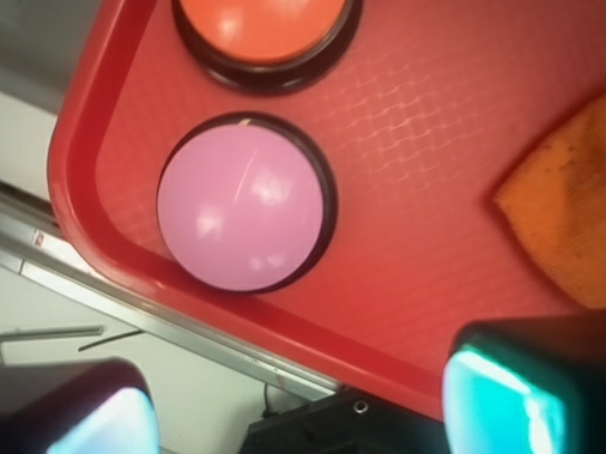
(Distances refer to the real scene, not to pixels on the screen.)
the spot at pixel x=474, y=223 ↔ the spot at pixel x=175, y=400 distance: 19.3cm
the spot at pixel x=368, y=252 camera distance: 20.3cm
the spot at pixel x=569, y=59 ↔ the spot at pixel x=350, y=331 distance: 17.9cm
the spot at pixel x=253, y=216 distance from viewpoint: 16.2cm
